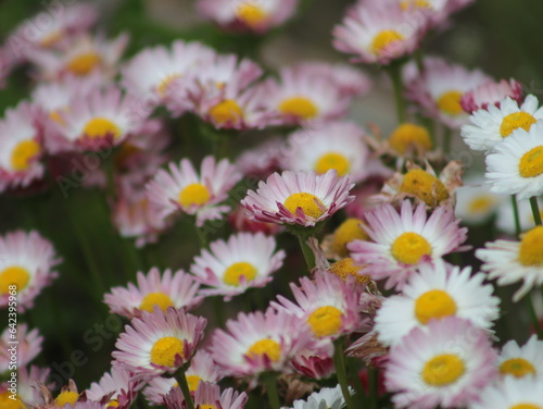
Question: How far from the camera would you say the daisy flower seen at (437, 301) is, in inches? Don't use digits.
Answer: Ten inches

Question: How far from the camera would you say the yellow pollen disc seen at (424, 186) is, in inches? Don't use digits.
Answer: Twelve inches

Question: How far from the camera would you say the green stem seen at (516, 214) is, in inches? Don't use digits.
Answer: Thirteen inches

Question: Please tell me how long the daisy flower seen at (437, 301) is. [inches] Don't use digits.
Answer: One inch

